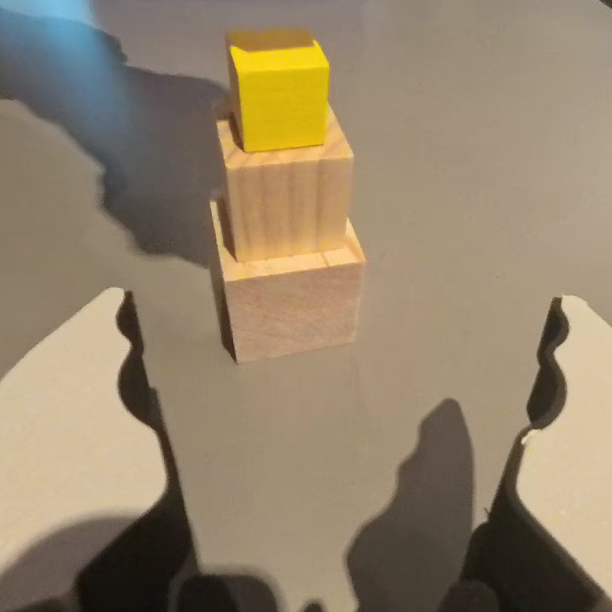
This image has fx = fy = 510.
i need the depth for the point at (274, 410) 0.198 m.
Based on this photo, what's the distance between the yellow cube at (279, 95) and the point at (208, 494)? 0.131 m.
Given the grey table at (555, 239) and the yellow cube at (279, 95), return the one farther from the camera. The grey table.
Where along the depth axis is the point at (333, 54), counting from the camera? 0.397 m.
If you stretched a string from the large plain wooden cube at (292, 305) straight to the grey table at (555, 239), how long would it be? 0.162 m.
